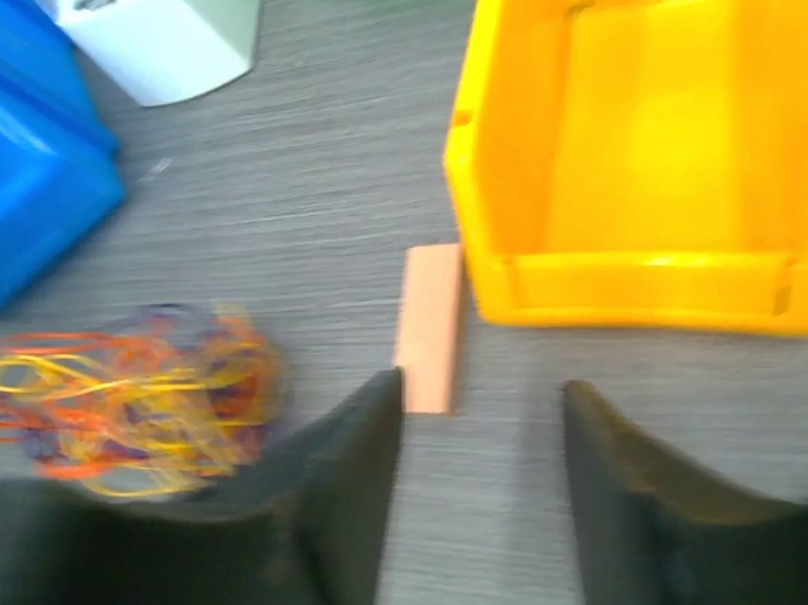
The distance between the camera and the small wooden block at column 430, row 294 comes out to 10.1 inches.
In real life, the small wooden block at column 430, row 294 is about 2.9 inches long.
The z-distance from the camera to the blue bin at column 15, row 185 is 12.5 inches.
